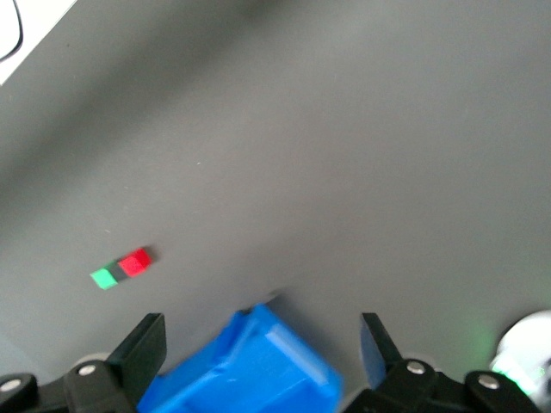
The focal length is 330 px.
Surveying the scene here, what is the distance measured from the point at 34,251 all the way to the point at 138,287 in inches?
8.46

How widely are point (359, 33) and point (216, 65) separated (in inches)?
8.94

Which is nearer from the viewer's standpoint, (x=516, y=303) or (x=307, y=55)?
(x=307, y=55)

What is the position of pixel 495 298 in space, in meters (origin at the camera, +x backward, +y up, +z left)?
(-0.639, -0.175, -0.421)

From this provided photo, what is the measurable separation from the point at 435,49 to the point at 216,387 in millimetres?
775

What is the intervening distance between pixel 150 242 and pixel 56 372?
42.6 centimetres

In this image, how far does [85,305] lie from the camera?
27.31 inches

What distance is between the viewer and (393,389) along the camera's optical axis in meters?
0.093

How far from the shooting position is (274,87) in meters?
0.536

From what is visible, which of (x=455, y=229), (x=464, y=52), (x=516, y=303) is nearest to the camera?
(x=464, y=52)

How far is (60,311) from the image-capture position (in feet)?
2.302

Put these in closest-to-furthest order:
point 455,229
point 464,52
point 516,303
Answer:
point 464,52 → point 455,229 → point 516,303

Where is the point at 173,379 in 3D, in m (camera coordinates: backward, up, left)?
(-0.670, -0.347, 0.211)

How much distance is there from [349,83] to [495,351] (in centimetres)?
61.5

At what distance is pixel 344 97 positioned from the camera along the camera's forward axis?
0.535 m

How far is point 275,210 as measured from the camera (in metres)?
0.603

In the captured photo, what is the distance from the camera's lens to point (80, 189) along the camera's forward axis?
0.609 metres

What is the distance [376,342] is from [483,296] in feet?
2.111

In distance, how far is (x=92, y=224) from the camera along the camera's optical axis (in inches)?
24.86

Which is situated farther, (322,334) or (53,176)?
(322,334)

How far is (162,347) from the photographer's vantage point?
5.85 inches

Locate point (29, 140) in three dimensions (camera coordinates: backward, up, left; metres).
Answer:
(-0.584, 0.119, 0.439)
